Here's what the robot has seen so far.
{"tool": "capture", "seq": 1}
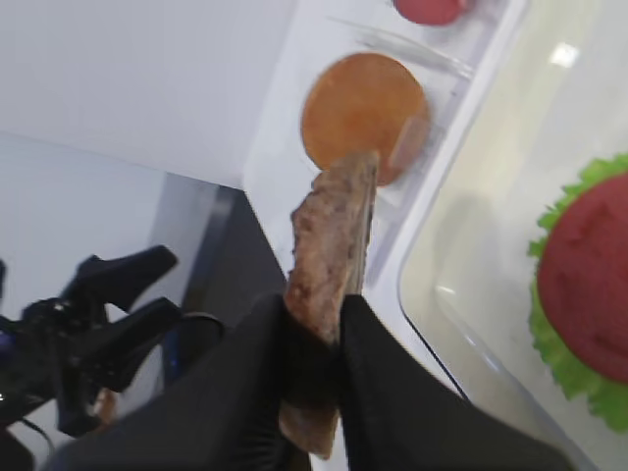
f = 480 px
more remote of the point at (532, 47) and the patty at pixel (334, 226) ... point at (532, 47)
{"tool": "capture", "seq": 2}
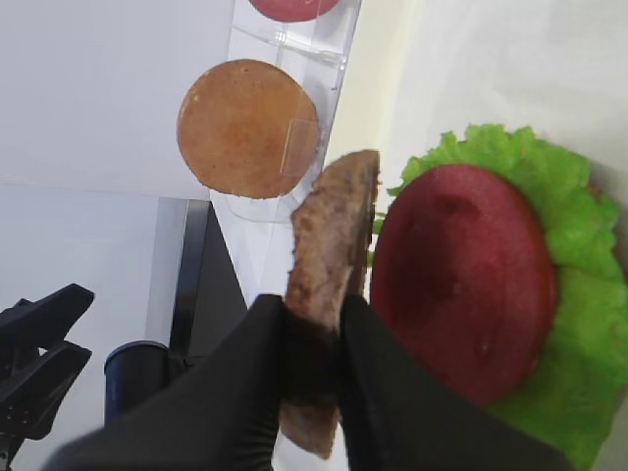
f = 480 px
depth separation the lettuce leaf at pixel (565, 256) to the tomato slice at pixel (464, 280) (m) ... 0.025
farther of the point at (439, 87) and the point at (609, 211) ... point at (439, 87)
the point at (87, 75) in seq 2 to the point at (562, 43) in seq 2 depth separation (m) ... 0.520
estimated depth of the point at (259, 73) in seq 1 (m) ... 0.751
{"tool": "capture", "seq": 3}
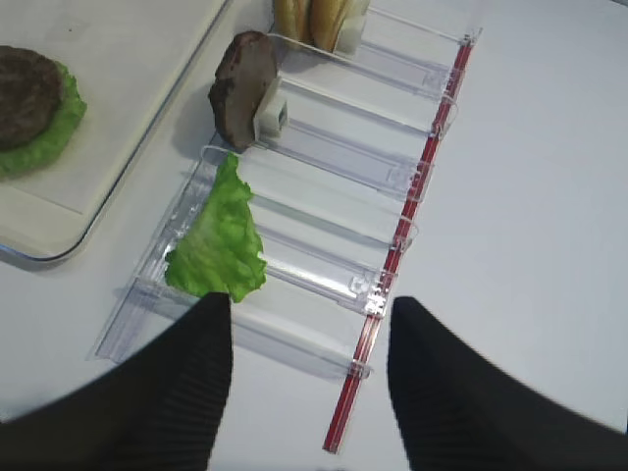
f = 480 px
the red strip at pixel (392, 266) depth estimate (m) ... 0.390
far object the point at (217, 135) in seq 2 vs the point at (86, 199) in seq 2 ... point at (86, 199) in seq 2
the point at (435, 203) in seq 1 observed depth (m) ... 0.308
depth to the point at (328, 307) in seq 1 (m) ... 0.107
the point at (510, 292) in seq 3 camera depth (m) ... 0.390
